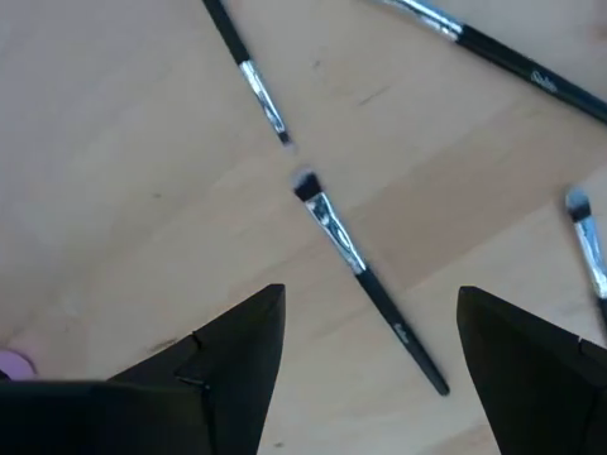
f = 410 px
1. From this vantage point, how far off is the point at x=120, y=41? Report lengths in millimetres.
177
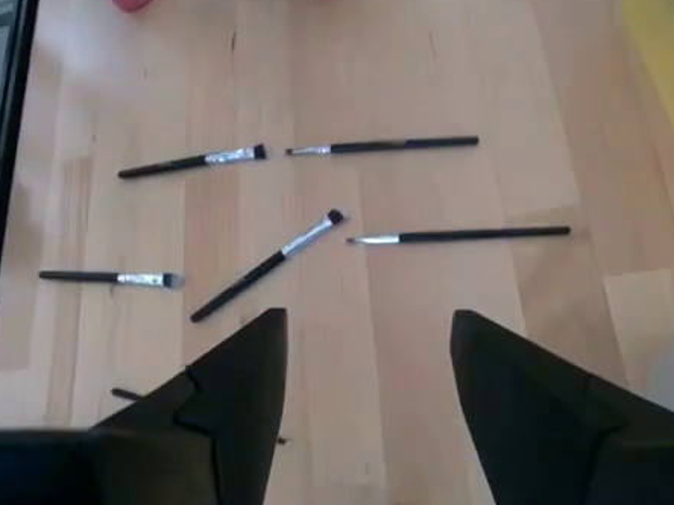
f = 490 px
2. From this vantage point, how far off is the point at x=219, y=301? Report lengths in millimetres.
354
